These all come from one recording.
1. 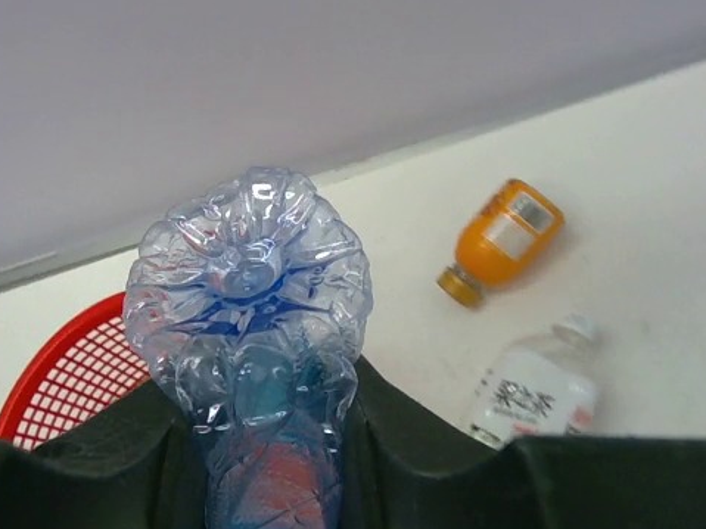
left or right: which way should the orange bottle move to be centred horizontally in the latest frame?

left

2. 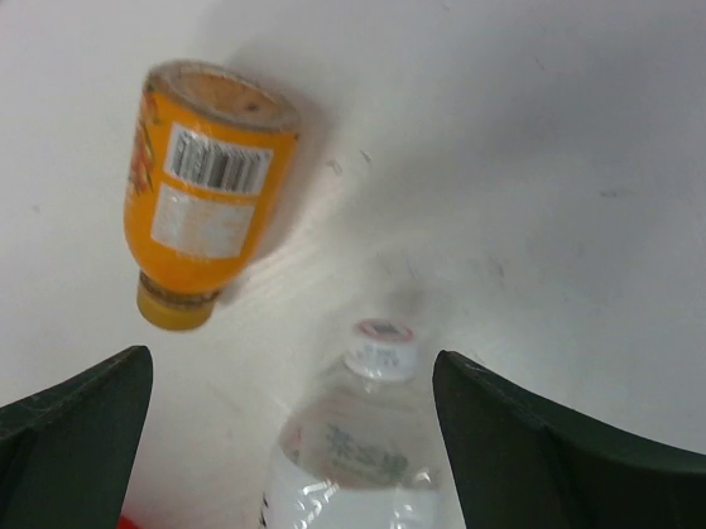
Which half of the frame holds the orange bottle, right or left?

left

